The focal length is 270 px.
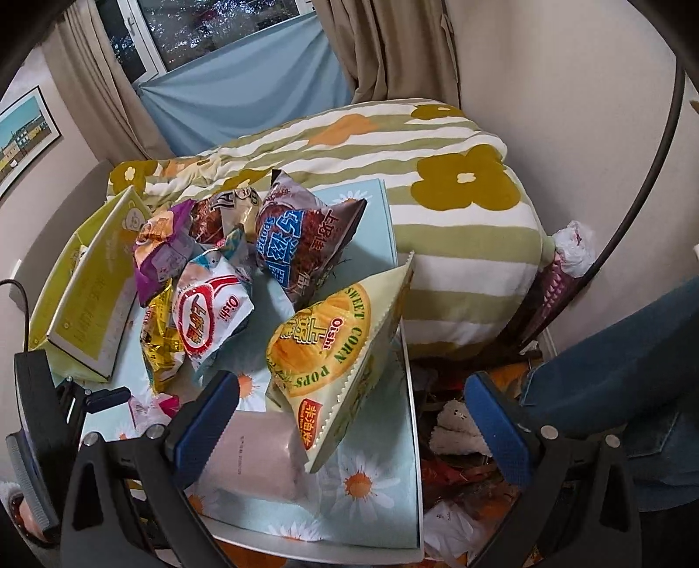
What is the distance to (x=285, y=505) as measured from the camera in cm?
14.7

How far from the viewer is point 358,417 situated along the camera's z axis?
17.7 cm

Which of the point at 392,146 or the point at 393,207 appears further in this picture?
the point at 392,146

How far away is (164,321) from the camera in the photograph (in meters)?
0.229

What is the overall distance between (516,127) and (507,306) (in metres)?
0.681

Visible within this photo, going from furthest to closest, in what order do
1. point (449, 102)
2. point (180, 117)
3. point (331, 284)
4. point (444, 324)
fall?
point (180, 117) → point (449, 102) → point (444, 324) → point (331, 284)

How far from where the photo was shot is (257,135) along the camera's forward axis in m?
1.013

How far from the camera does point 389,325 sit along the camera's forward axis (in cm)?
13.8

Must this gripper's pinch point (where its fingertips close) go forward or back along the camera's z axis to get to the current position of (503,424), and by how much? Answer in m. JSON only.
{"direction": "back", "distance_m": 0.060}

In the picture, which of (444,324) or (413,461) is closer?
(413,461)

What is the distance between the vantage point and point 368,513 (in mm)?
132

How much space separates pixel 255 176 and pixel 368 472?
3.003 ft

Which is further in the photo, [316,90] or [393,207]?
[316,90]

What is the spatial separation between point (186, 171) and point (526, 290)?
1334 mm

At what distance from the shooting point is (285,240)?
0.641 feet

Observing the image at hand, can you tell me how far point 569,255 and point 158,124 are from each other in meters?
2.090

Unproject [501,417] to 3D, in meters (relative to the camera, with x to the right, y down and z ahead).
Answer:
(0.050, 0.039, 0.072)

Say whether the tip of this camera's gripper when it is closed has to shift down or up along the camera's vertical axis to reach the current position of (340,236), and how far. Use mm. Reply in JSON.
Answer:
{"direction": "up", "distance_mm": 82}

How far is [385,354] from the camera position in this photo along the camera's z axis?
14.6cm

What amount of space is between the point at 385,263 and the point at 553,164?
731mm

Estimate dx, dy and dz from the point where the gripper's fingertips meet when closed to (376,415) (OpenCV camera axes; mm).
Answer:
(18, 45, 45)

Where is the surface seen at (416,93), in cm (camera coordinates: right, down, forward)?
(33.7, -103.7, 103.6)

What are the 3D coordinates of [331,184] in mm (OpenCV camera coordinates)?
(-49, -309, 685)

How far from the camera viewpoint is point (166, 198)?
3.143ft

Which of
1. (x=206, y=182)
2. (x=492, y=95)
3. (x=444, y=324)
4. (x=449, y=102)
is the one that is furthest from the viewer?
(x=449, y=102)

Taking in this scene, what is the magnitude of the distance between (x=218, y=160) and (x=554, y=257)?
1.277 metres

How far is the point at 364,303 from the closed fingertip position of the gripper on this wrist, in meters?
0.035
